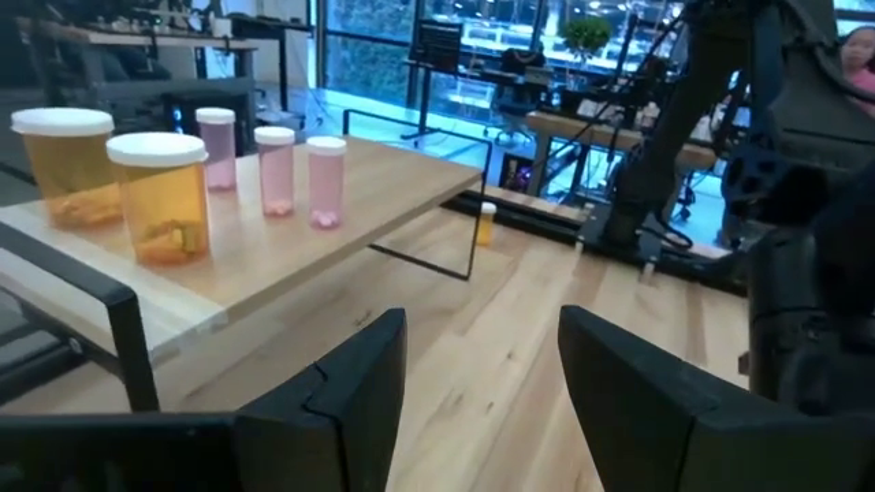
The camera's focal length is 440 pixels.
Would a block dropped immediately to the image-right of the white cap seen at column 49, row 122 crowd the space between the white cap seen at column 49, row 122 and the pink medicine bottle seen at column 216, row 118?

Yes.

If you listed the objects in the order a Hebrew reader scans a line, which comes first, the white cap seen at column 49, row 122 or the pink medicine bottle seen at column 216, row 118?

The pink medicine bottle.

